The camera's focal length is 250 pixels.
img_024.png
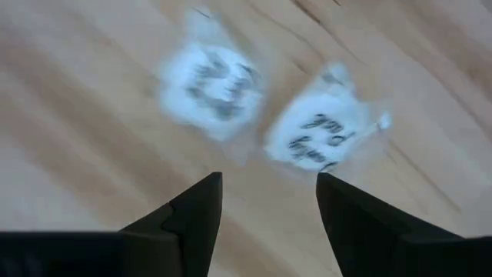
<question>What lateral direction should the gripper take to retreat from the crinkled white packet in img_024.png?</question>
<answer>left</answer>
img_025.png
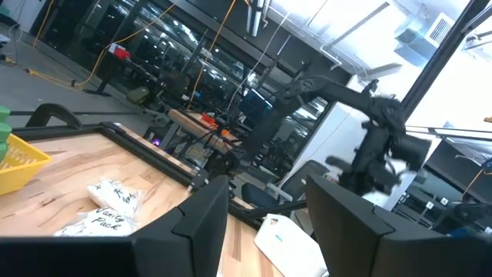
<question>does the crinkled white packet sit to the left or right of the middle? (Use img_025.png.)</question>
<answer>left</answer>
